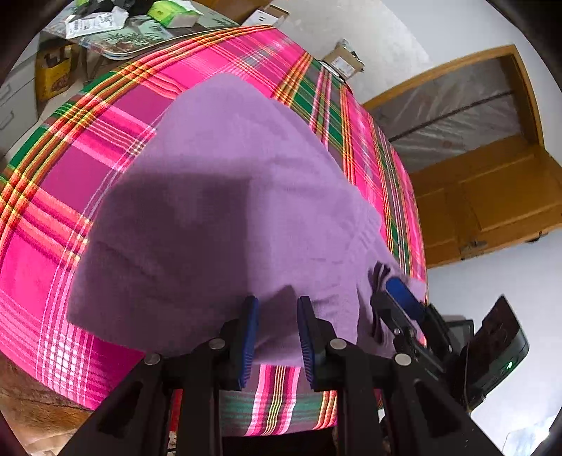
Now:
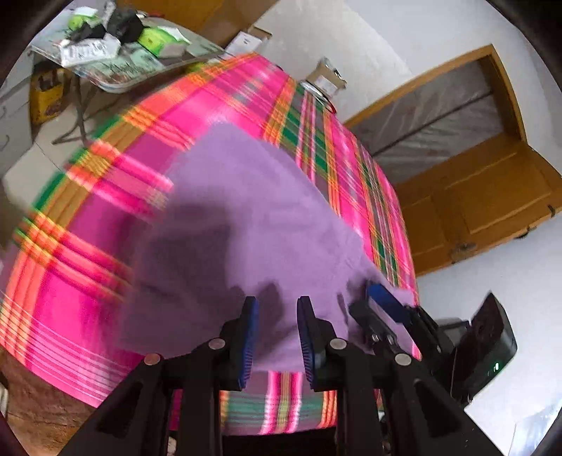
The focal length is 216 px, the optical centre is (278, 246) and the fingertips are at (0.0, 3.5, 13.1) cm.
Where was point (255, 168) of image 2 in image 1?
[260, 123]
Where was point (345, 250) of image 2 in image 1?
[360, 224]
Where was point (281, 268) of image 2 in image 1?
[285, 241]
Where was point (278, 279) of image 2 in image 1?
[281, 254]
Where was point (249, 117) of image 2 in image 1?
[259, 79]
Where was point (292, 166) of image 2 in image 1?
[304, 127]
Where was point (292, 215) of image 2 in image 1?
[301, 178]
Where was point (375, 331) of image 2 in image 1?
[397, 324]
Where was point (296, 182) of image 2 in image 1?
[307, 145]
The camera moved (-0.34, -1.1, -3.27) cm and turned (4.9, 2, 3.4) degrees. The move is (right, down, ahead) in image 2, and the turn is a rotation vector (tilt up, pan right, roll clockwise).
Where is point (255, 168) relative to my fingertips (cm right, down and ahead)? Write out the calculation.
In image 1: (260, 123)
Lens distortion: too large to triangulate
Depth by eye ≈ 18.1 cm
Right of the camera ≈ -2.1 cm
Down from the camera ≈ -6.9 cm
From the fingertips = (right, down, depth) − fingertips = (-2.1, -6.9, 18.1) − (0.0, 3.5, 13.1) = (-2.1, -10.4, 5.0) cm
If I closed now, would that point be between the fingertips? no
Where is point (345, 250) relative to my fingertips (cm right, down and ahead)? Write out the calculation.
In image 1: (360, 224)
Lens distortion: too large to triangulate
Depth by eye ≈ 21.5 cm
Right of the camera ≈ 6.9 cm
Down from the camera ≈ 0.5 cm
From the fingertips = (right, down, depth) − fingertips = (6.9, 0.5, 21.5) − (0.0, 3.5, 13.1) = (6.9, -3.0, 8.4) cm
If I closed now, would that point be between the fingertips? no
